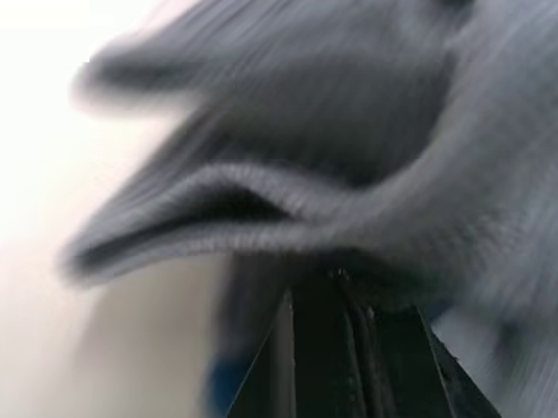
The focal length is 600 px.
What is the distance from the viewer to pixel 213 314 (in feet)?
0.31

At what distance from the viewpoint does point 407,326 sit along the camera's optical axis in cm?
7.2

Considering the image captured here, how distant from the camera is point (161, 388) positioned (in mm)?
100

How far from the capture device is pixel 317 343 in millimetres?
69

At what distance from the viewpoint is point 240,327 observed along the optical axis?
93 mm

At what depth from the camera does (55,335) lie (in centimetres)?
10.7

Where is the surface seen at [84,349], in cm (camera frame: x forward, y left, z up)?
(10.5, 3.4, -2.5)

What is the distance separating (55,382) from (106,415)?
0.01 metres

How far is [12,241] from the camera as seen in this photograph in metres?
0.12

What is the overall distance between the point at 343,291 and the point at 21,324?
6.4 centimetres

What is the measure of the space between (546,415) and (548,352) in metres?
0.01

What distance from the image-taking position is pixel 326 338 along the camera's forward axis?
70 millimetres

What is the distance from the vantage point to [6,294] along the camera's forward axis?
4.36 inches

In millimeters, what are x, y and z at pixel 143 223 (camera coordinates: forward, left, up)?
(96, 22, -2)

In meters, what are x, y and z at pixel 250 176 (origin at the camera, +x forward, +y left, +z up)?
(0.087, 0.004, 0.005)

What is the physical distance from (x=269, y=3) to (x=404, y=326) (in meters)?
0.06
